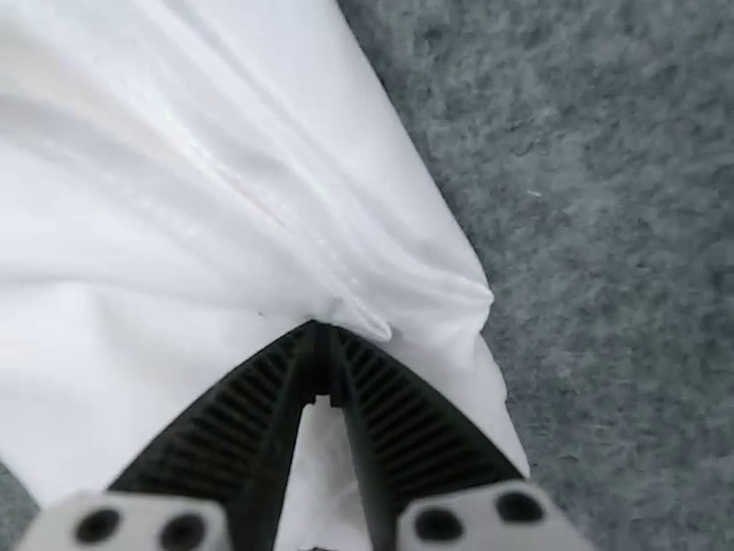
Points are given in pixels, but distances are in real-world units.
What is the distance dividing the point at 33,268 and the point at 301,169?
0.224ft

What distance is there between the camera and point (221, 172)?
10.1 centimetres

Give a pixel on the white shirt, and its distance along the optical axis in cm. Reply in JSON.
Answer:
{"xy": [173, 207], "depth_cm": 10.6}

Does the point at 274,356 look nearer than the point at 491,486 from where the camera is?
No

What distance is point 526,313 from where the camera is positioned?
0.112 meters

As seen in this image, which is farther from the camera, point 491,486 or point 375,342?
point 375,342

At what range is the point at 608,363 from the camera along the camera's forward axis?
0.385ft

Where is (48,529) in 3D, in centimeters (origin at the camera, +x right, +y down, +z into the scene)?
(-4.2, 3.5, 7.0)

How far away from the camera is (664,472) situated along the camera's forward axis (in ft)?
0.433

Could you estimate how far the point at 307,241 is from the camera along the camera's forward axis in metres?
0.105

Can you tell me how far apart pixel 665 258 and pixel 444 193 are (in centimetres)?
4.7

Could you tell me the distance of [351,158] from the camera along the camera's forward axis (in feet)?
0.315

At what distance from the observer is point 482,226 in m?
0.103

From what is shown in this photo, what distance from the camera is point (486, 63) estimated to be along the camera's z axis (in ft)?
0.294

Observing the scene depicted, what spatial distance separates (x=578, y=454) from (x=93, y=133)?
13.1 cm

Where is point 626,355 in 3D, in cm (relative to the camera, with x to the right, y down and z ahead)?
(5.9, 1.9, 11.6)

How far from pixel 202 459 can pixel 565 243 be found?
7.9 cm
